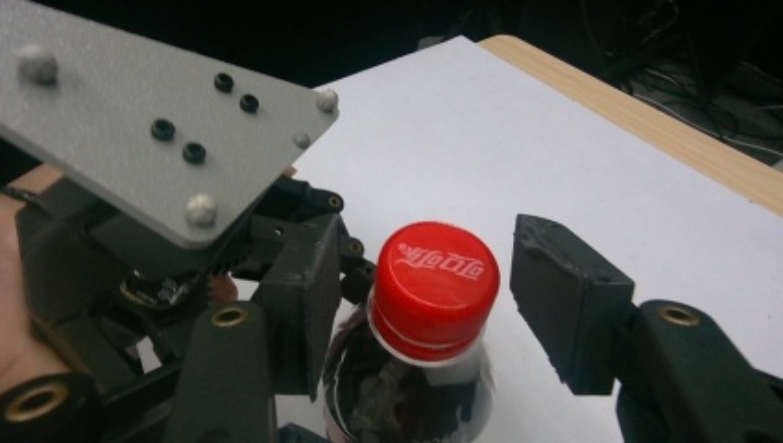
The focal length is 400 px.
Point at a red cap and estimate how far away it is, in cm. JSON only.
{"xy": [438, 274], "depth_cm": 10.5}
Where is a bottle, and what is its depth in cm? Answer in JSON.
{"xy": [409, 386], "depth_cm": 11.9}
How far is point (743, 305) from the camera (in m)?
0.295
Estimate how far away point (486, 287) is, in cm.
10.4
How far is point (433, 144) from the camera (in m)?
0.423
